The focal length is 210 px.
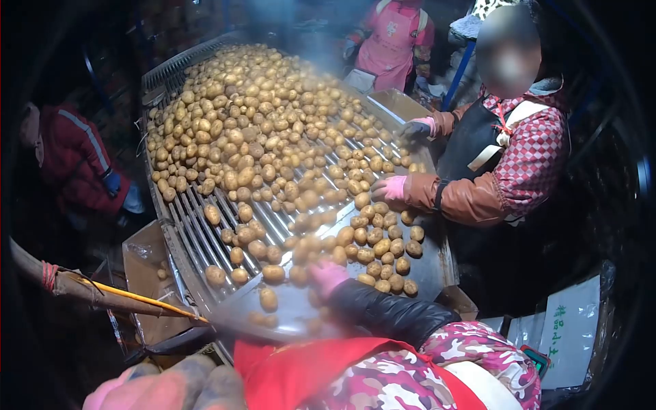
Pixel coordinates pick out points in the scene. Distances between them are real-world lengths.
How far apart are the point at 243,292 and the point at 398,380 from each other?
0.53 m

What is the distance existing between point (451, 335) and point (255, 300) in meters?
0.52

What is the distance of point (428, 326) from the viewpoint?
0.942 ft

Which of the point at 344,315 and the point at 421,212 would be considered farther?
the point at 421,212

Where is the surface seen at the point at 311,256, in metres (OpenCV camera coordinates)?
(-0.058, 0.133, 0.586)

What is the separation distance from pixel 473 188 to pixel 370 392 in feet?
1.49

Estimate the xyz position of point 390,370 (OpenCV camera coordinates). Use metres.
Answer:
(0.060, 0.167, 0.165)

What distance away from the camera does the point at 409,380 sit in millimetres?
143

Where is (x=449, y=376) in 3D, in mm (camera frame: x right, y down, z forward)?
(121, 173, 140)

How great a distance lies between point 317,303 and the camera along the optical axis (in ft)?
1.79

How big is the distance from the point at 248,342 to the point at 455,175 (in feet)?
2.65

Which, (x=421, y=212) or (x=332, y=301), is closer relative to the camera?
(x=332, y=301)

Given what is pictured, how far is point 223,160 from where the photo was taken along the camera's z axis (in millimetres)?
678

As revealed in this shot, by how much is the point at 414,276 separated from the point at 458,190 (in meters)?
0.32

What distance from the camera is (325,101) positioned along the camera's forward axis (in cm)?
86.4

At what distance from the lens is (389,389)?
5.40 inches

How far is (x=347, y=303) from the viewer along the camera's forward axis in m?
0.46

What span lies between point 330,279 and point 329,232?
159mm

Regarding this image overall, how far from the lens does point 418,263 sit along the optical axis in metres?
0.64

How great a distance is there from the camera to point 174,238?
0.54 meters
